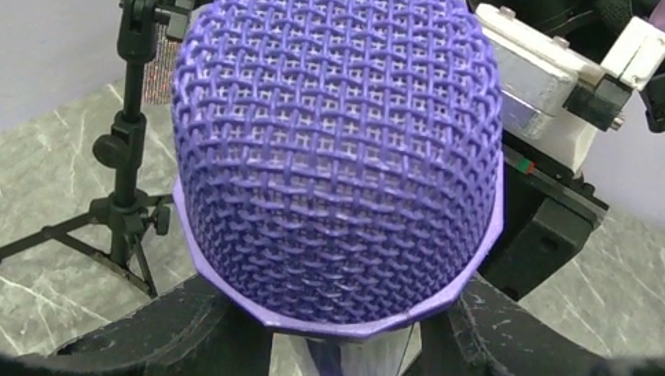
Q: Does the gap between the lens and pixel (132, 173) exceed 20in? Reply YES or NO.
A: NO.
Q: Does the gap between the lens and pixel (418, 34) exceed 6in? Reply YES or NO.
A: NO.
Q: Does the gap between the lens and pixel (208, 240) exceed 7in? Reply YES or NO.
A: NO.
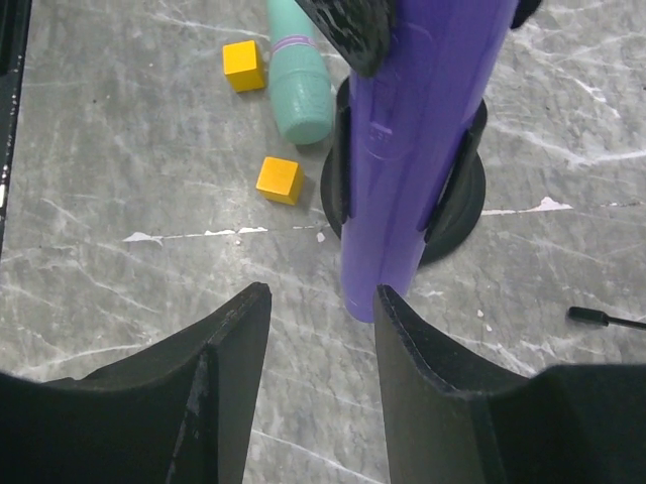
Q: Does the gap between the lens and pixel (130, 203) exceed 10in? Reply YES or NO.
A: YES.
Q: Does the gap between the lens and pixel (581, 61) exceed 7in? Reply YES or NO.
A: YES.
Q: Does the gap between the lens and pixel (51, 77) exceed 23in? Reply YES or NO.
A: NO.
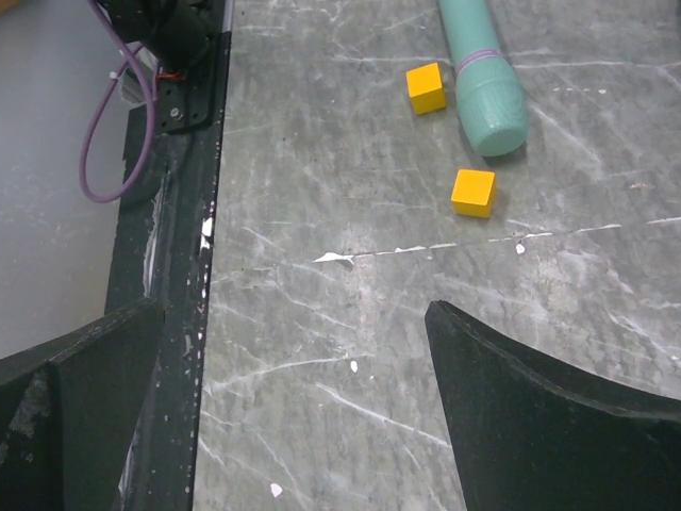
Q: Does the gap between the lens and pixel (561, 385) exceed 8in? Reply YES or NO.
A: NO.
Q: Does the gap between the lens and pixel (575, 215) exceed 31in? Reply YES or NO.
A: NO.
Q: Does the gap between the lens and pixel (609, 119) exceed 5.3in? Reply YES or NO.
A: YES.
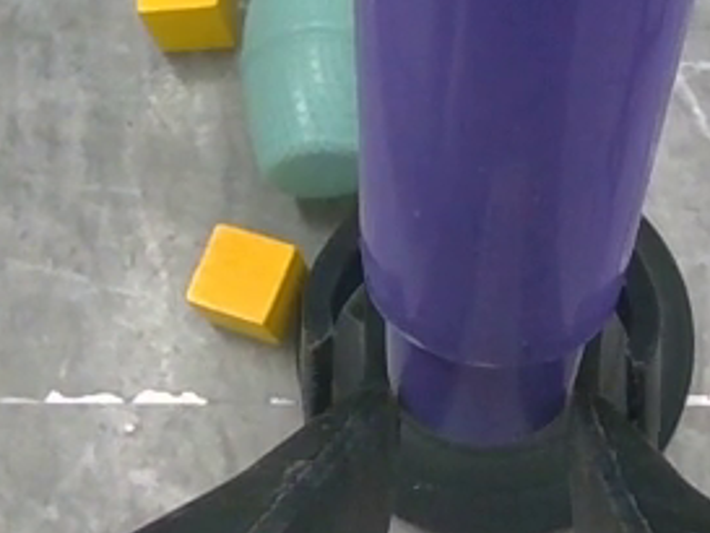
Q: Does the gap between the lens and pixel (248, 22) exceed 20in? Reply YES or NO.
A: NO.
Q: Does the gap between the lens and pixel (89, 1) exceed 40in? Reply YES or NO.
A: NO.
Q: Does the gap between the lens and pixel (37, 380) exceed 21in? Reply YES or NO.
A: NO.
